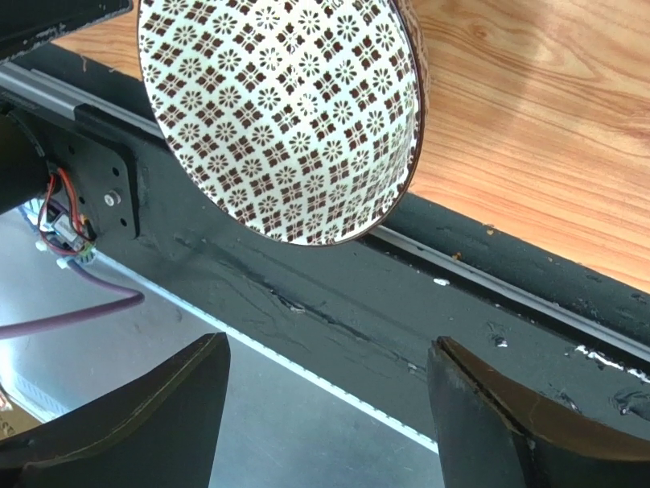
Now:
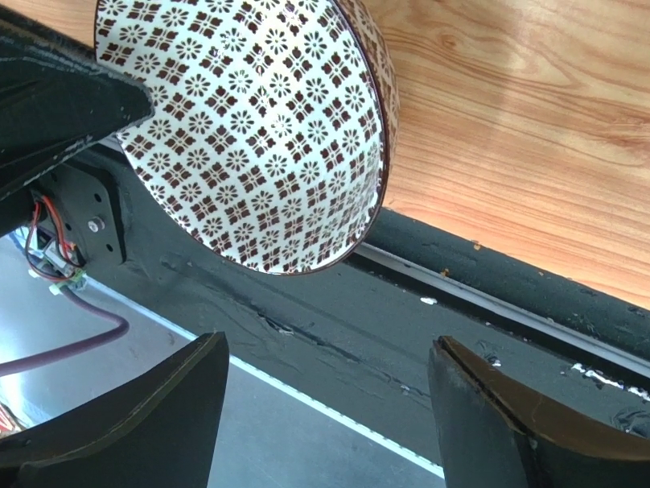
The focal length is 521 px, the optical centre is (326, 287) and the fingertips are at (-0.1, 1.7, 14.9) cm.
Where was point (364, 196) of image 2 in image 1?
[391, 174]
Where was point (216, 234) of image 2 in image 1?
[241, 205]
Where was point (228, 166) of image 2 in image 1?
[254, 140]
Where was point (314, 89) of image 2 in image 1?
[342, 70]
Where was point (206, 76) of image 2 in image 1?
[238, 52]
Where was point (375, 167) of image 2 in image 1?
[403, 146]
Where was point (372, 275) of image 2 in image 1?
[388, 255]
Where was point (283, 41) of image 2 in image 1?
[316, 22]
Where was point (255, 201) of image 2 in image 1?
[279, 176]
